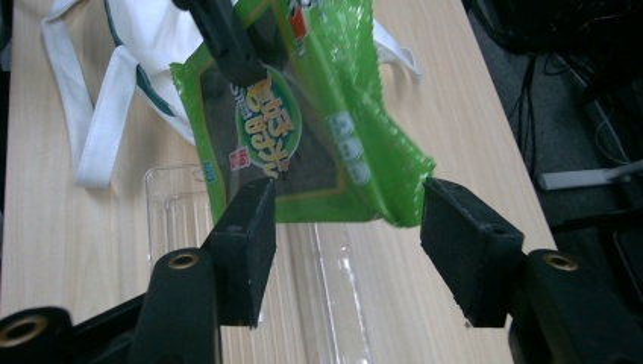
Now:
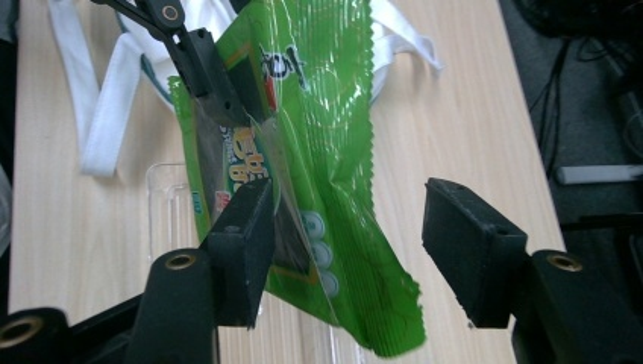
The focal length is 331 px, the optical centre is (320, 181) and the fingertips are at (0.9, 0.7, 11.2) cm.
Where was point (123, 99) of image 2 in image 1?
[119, 109]
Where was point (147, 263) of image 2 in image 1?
[147, 268]
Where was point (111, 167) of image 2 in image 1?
[106, 177]
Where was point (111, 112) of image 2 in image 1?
[107, 122]
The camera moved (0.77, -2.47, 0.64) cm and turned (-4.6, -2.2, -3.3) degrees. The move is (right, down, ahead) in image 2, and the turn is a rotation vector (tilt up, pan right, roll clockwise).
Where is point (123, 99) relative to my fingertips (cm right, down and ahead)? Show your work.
In image 1: (119, 109)
Lens distortion: small
With the camera's turn undone = (119, 109) rotated by (4.6, 2.2, 3.3) degrees = (137, 71)
Shift in y = 71 - 99 = -28 px
Pixels from centre = 71 - 181 = -110 px
Depth = (focal length · move down - pixels from centre · move ahead) / shift = (331 · (-2.47) - (-110) · 0.64) / (-28) = (-817.57 - (-70.4)) / (-28) = -747.17 / (-28) = 26.7 cm
Right of the camera ≈ -16.1 cm
Down from the camera ≈ -6.7 cm
Offset = (right, down, depth) - fingertips = (-16.1, -6.7, 26.7) - (0.9, 0.7, 11.2) = (-17.0, -7.4, 15.5) cm
Is that point where the fingertips would close? no
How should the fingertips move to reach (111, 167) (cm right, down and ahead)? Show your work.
In image 1: (106, 177)
Lens distortion: small
With the camera's turn undone = (106, 177) rotated by (4.6, 2.2, 3.3) degrees = (124, 139)
Shift in y = 139 - 167 = -28 px
Pixels from centre = 139 - 181 = -42 px
Depth = (focal length · move down - pixels from centre · move ahead) / shift = (331 · (-2.47) - (-42) · 0.64) / (-28) = (-817.57 - (-26.88)) / (-28) = -790.69 / (-28) = 28.2 cm
Right of the camera ≈ -18.0 cm
Down from the camera ≈ -1.2 cm
Offset = (right, down, depth) - fingertips = (-18.0, -1.2, 28.2) - (0.9, 0.7, 11.2) = (-18.9, -1.9, 17.0) cm
Is that point where the fingertips would close? no
